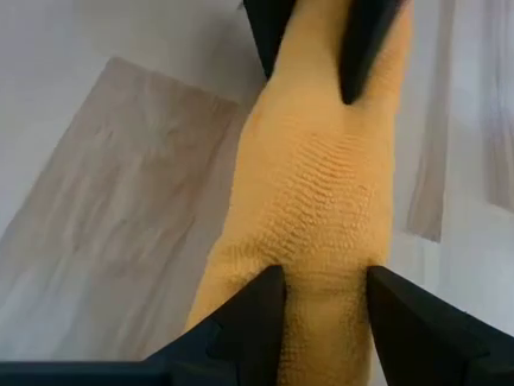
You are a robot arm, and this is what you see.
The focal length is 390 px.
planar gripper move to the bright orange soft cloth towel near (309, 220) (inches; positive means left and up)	(+0.1, +0.7)
